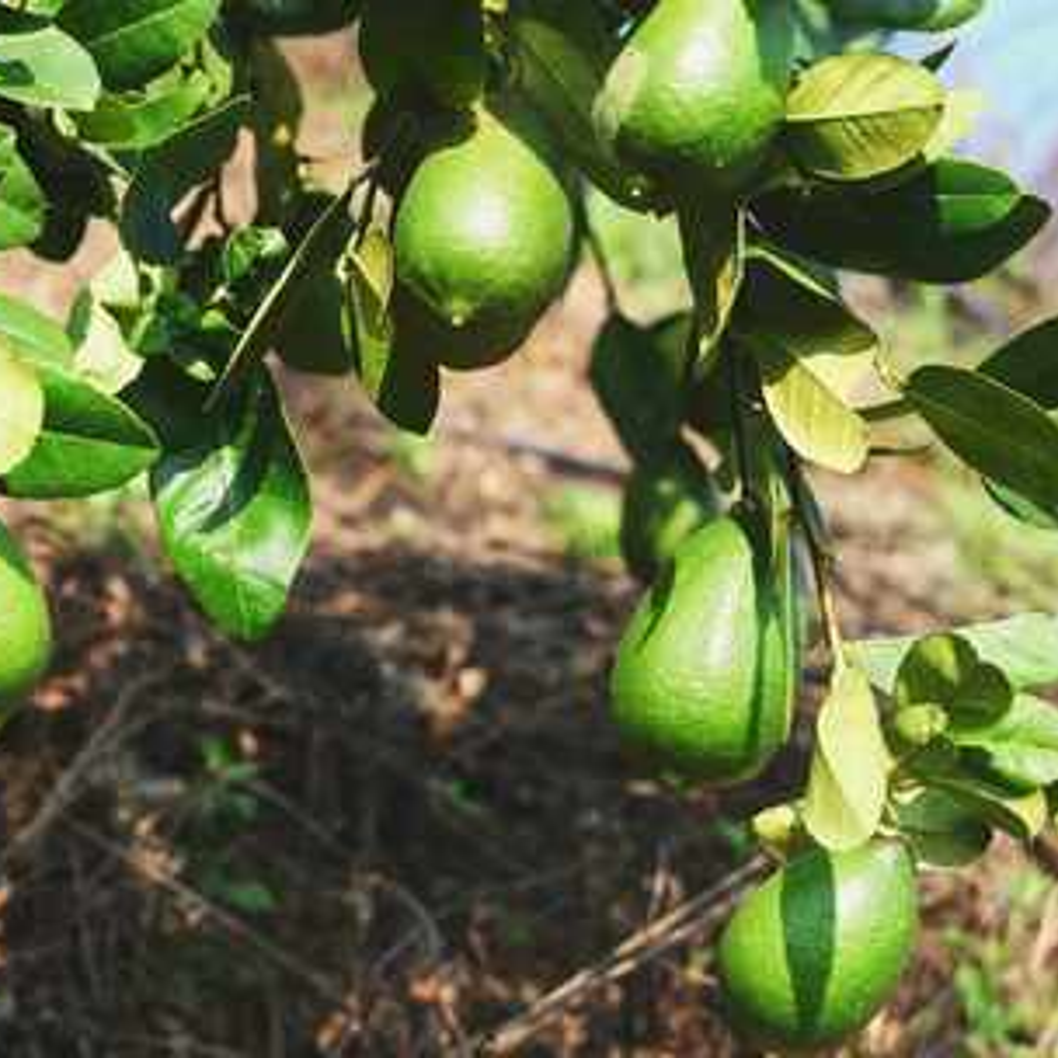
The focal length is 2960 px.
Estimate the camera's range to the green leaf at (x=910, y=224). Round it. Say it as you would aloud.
Ninety-two centimetres.
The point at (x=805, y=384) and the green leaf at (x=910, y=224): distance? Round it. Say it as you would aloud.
Six centimetres.
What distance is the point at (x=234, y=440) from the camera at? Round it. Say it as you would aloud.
Ninety-four centimetres.
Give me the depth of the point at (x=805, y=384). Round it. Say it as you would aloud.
Ninety centimetres.
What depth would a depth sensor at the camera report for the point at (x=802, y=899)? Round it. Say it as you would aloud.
Ninety-one centimetres.
